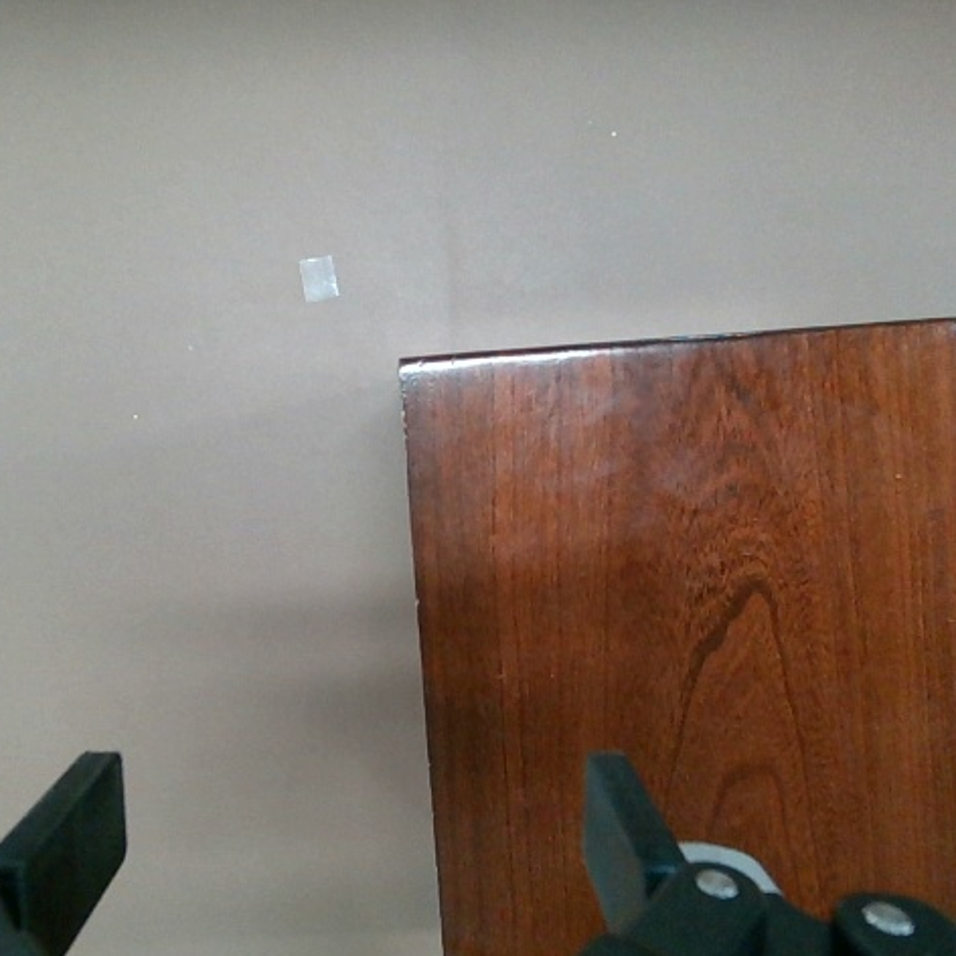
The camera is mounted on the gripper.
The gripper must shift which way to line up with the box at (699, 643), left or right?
right

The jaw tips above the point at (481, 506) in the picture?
no

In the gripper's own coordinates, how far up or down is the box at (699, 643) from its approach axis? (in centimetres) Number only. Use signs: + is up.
-2.7

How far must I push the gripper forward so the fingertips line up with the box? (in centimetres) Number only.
19.8

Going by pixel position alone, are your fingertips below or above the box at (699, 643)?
below

